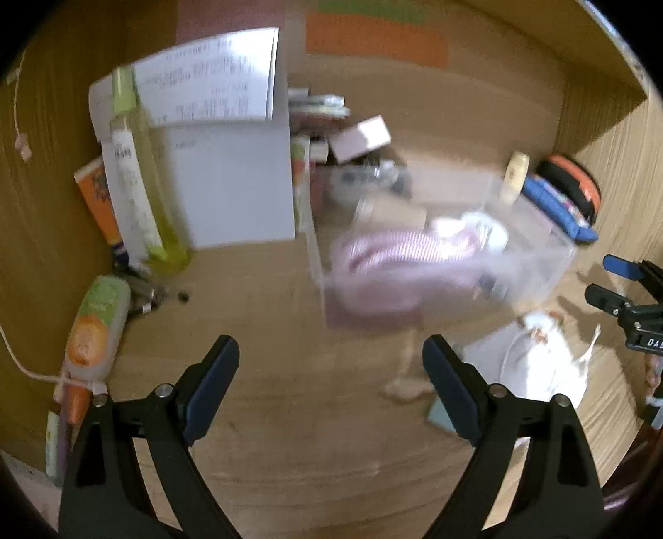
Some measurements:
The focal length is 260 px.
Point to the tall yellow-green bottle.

column 141, row 182

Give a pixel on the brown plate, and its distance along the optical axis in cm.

no brown plate in this image

